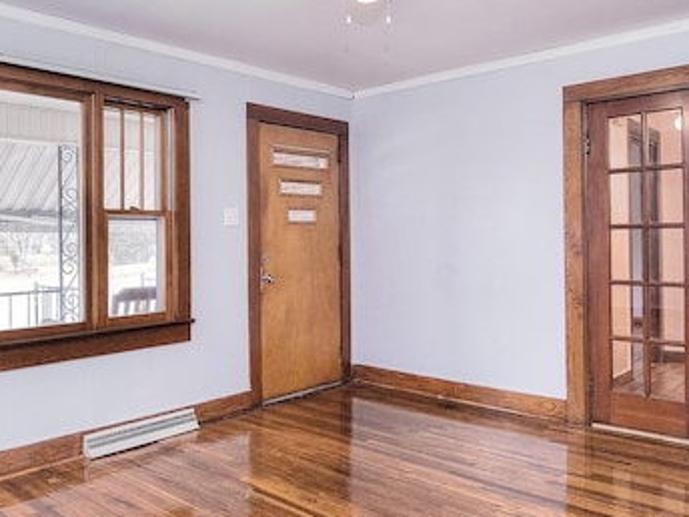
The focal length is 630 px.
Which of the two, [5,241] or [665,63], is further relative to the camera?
[665,63]

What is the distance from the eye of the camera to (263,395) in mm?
4735

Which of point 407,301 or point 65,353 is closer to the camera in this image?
point 65,353

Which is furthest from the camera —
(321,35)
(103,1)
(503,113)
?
(503,113)

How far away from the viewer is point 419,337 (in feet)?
17.0

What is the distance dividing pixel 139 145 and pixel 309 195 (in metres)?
1.61

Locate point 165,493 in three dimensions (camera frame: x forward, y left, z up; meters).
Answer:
(3.06, 0.90, -1.17)

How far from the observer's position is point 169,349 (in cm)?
403

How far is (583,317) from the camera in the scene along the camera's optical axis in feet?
14.6

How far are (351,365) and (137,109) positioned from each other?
9.46 feet

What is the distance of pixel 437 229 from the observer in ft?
16.6

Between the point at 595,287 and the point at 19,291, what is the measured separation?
3.65m

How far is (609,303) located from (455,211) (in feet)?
4.04

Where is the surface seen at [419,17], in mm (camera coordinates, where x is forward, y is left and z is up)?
(3638, -409, 1381)

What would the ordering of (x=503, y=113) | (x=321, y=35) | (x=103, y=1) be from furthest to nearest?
(x=503, y=113) → (x=321, y=35) → (x=103, y=1)

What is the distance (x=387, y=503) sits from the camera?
3058 mm

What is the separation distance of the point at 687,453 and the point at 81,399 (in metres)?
3.51

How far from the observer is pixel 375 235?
17.8 feet

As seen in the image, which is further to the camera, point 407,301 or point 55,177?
point 407,301

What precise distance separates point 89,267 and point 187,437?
125cm

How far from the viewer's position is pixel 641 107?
424cm

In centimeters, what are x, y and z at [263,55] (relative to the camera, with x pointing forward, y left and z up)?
(428, 58, 141)

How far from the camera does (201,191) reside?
4224mm
